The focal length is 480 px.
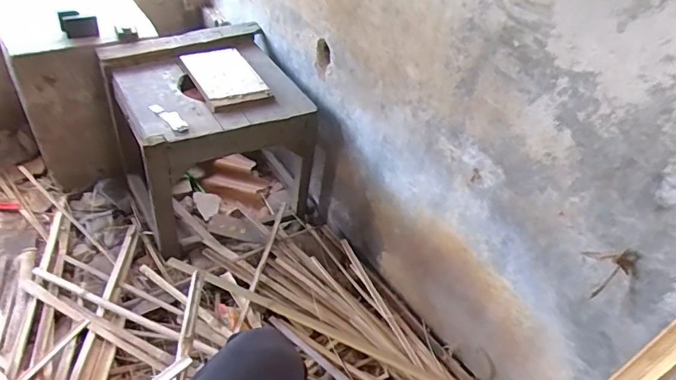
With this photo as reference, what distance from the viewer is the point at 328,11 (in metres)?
1.062

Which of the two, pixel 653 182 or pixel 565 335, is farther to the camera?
pixel 565 335

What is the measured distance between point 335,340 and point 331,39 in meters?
0.685

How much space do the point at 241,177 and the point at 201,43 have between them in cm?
42.4

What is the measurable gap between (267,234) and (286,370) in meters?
0.776

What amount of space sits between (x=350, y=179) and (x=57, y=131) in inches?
29.03

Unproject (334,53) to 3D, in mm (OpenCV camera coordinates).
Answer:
(-8, -313, 1101)

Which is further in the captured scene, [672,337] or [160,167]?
[160,167]

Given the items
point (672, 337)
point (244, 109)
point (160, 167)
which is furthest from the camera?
point (244, 109)

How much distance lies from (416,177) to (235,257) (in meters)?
0.512

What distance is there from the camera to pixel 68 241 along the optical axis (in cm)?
121.6

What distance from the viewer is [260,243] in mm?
1264

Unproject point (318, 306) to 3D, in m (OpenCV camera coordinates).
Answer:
(-0.047, 0.279, 1.148)

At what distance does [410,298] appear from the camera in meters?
1.187

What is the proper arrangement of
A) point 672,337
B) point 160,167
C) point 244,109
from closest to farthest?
1. point 672,337
2. point 160,167
3. point 244,109

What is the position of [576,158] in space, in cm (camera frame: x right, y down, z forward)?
(34.7, -4.6, 69.7)

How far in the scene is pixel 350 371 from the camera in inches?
42.02

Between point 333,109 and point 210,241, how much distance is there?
467 millimetres

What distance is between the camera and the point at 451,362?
3.490ft

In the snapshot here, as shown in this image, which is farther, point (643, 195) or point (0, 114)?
point (0, 114)

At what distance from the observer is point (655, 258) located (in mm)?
647

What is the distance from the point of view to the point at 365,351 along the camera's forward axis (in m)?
1.075

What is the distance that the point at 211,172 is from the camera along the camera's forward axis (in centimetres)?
154.4
